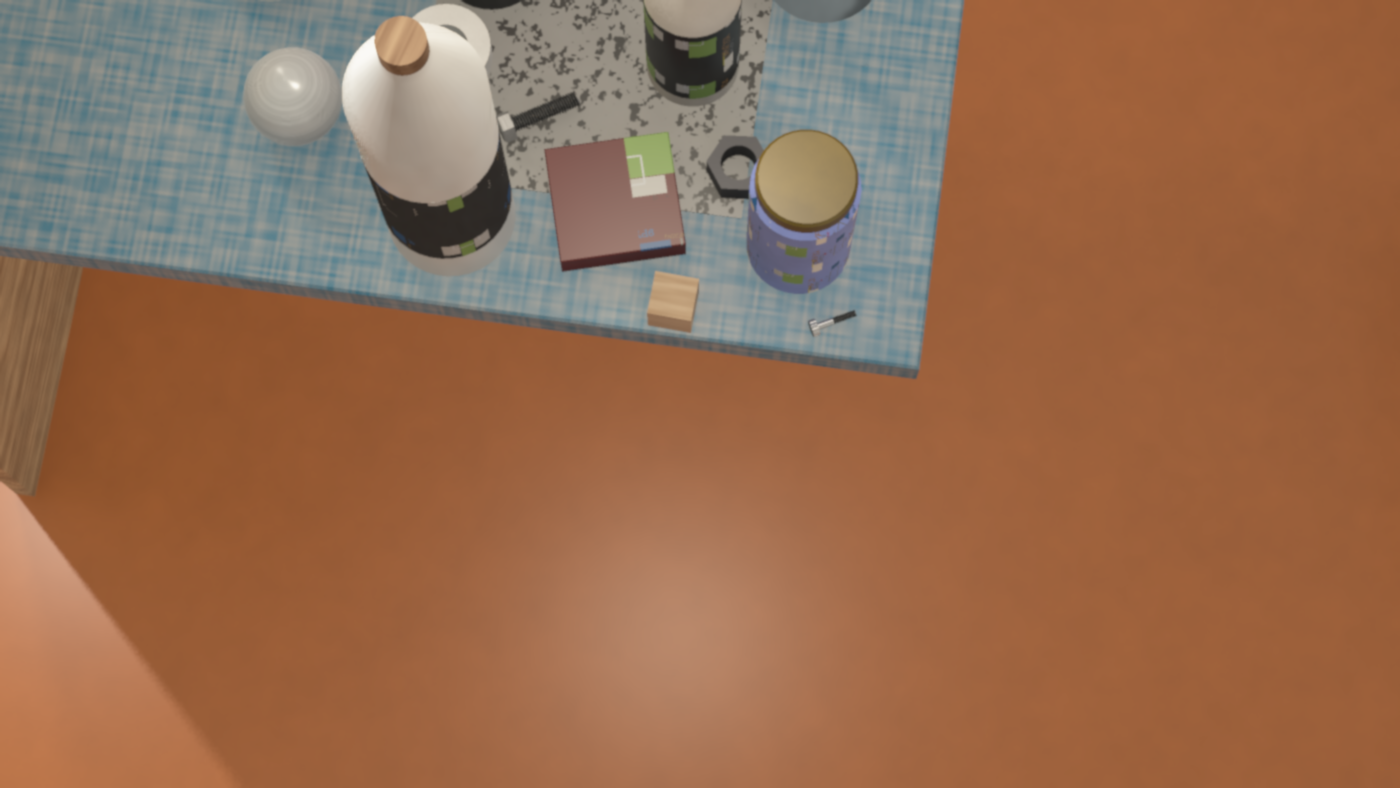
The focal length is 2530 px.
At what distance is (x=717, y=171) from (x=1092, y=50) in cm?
111.6

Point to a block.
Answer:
(673,302)

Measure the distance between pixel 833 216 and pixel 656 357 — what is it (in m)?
1.07

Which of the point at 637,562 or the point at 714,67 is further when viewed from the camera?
the point at 637,562

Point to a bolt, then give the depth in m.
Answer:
(534,115), 1.738 m

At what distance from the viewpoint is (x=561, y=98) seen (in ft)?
5.72

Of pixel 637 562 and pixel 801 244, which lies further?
pixel 637 562

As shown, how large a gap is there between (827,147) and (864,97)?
172mm

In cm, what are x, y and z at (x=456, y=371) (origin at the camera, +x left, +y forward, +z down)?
(25.5, 264.4, -2.4)

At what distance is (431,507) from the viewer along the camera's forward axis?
2608 millimetres

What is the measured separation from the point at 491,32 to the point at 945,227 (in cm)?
100.4

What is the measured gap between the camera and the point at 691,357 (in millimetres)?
2648

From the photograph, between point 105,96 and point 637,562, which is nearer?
point 105,96

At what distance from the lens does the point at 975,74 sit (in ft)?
8.95

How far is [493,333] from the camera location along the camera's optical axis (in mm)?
2654

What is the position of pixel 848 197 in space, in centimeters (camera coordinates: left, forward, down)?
(-9.3, 158.9, -12.3)

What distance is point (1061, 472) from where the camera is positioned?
2.62m

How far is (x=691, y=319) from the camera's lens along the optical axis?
1689mm

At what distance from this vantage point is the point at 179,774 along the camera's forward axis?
8.329 ft
